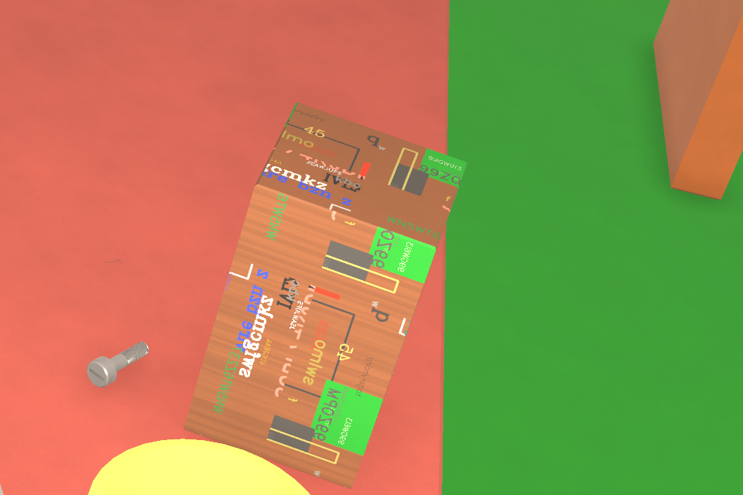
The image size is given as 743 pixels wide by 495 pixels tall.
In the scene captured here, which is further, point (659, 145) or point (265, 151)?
point (659, 145)

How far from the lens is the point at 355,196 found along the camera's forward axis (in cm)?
89.4

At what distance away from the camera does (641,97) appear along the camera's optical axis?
9.841ft

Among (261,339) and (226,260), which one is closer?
(261,339)

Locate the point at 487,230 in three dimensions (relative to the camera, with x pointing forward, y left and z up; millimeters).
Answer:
(2668, -128, 19)

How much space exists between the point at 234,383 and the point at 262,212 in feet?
0.264

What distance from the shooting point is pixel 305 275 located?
0.900 metres

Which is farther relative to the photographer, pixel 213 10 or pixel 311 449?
pixel 213 10

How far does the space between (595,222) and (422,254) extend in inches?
73.68

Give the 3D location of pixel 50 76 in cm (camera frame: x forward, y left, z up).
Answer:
(112.9, 15.0, 8.0)

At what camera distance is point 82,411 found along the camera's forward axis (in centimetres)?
94.4

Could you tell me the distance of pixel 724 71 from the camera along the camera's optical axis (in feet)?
9.005

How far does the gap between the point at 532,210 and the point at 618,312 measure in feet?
0.602

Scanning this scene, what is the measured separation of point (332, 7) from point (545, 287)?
1.383m

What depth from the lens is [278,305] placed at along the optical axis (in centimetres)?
90.9

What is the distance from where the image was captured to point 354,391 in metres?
0.923

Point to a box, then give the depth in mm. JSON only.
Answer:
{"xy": [322, 293], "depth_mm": 902}

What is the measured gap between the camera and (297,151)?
2.979ft
